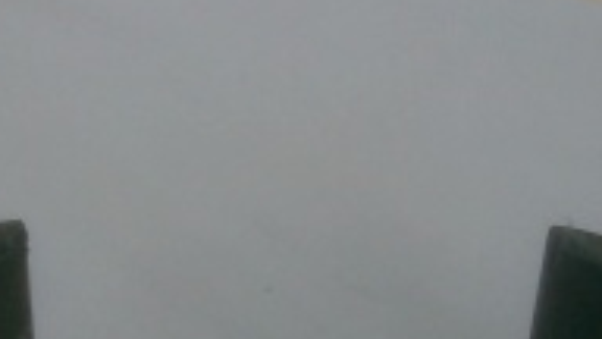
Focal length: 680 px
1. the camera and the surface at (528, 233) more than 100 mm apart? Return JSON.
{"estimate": true}
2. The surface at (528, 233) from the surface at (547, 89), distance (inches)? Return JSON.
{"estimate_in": 3.2}
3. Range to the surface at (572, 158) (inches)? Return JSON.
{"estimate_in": 10.9}
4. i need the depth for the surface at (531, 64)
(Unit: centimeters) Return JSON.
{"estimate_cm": 31.6}
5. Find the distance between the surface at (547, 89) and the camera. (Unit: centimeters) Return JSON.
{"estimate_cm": 30.5}
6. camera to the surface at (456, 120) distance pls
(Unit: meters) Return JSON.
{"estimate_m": 0.287}
